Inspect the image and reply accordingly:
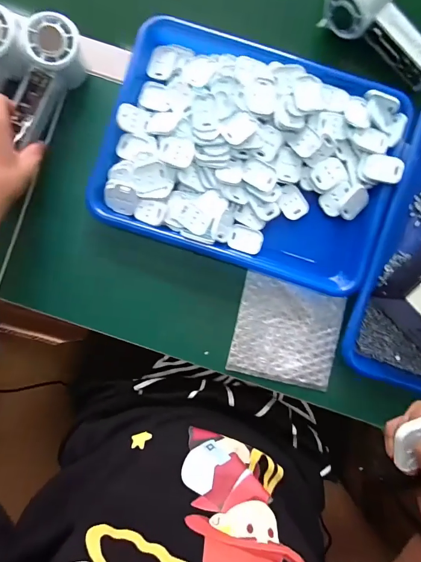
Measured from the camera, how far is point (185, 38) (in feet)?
1.351

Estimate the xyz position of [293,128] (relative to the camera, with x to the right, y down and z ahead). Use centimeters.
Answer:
(9.5, -17.6, 40.1)

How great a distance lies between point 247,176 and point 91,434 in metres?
0.358

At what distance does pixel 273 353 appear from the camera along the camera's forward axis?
42.8cm

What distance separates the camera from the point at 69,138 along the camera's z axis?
17.67 inches

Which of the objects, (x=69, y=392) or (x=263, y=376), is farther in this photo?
(x=69, y=392)

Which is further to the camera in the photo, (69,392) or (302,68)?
(69,392)

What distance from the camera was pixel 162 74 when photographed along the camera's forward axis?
1.368 ft

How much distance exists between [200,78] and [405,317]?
37.0 centimetres

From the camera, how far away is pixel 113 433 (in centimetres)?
42.6

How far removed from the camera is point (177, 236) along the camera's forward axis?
414 millimetres

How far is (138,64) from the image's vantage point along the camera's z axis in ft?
1.323

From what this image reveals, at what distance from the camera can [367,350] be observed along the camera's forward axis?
0.425 metres

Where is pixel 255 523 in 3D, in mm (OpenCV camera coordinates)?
(42, 226, 335)

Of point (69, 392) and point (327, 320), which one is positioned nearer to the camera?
point (327, 320)

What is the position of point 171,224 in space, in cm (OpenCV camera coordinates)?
(-4.5, -6.7, 40.9)

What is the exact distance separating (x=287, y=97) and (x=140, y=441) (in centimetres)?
42.4

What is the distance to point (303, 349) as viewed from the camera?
43.0 centimetres

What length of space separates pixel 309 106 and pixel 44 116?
0.995 ft

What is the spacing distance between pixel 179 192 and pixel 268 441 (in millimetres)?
344

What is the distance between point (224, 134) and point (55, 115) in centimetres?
21.0
